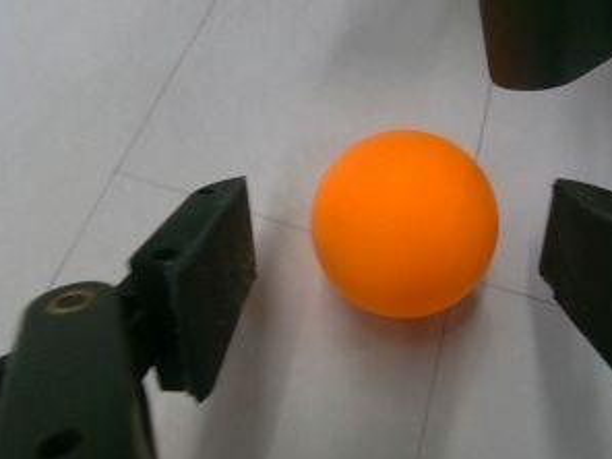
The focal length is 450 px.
The physical width of the orange ball comes out to 4 centimeters.
